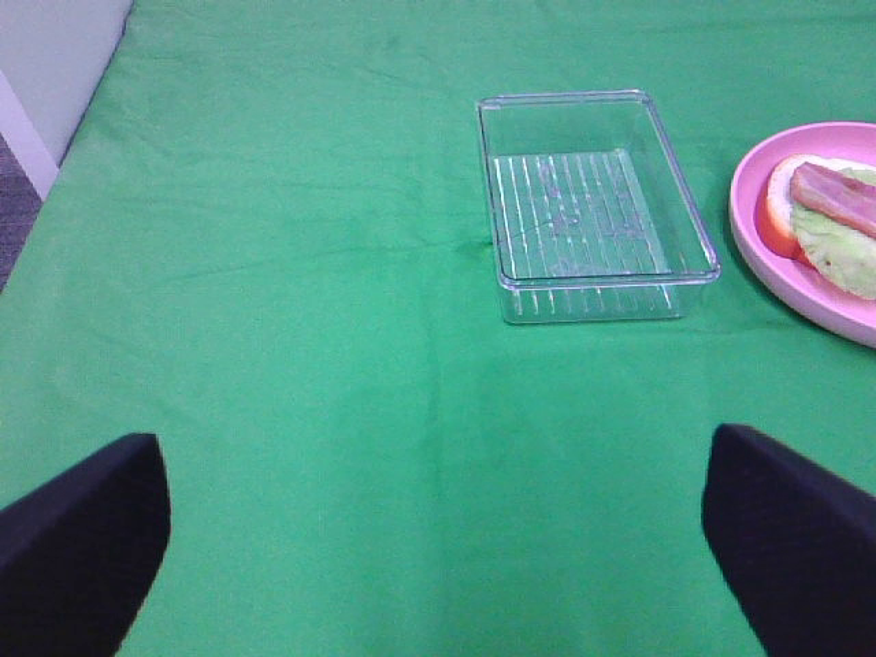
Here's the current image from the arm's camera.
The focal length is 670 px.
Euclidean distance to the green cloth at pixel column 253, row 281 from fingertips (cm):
37.6
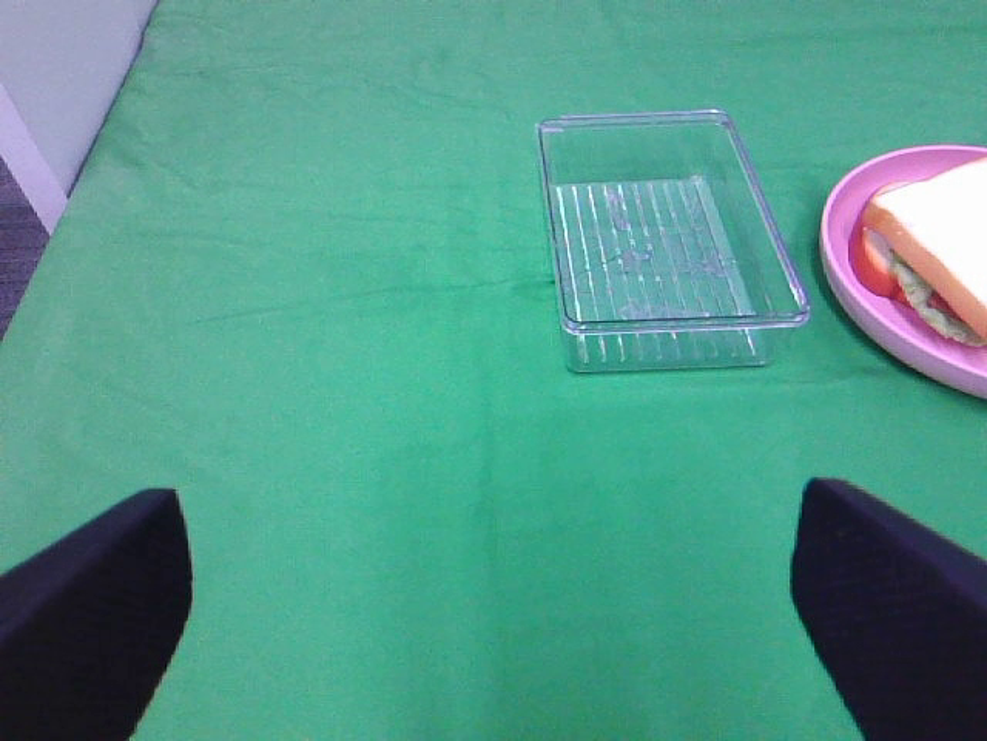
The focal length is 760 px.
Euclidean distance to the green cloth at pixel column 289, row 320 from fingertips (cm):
37.9
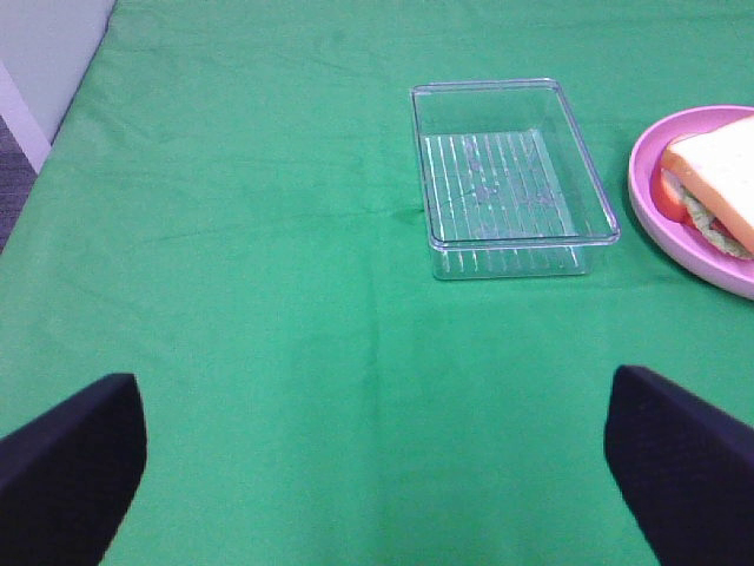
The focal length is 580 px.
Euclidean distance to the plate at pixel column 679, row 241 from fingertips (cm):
39.0
